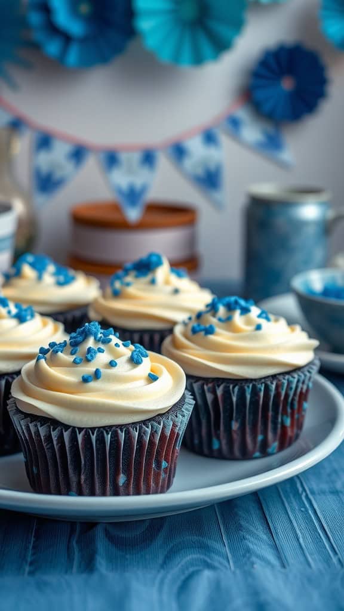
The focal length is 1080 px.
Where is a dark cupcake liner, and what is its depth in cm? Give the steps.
Location: (102, 453)
Edge pixels: (25, 457), (179, 450)
Apparent span = sqrt((179 - 25)^2 + (457 - 450)^2) = 154 px
Physical span: about 6.0 cm
Distance from the camera = focal length * physical span / apparent span = 1080 * 6.0 / 154 = 42.1 cm
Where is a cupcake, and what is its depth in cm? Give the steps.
Location: (100, 415)
Edge pixels: (8, 403), (183, 430)
Apparent span = sqrt((183 - 8)^2 + (430 - 403)^2) = 177 px
Physical span: about 6.9 cm
Distance from the camera = focal length * physical span / apparent span = 1080 * 6.9 / 177 = 42.1 cm
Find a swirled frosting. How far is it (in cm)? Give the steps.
Location: (98, 380)
Edge pixels: (14, 382), (184, 380)
Apparent span = sqrt((184 - 14)^2 + (382 - 380)^2) = 170 px
Physical span: about 6.6 cm
Distance from the camera = focal length * physical span / apparent span = 1080 * 6.6 / 170 = 41.9 cm
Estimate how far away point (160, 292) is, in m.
0.520
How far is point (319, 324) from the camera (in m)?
0.546
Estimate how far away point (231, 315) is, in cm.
46.8
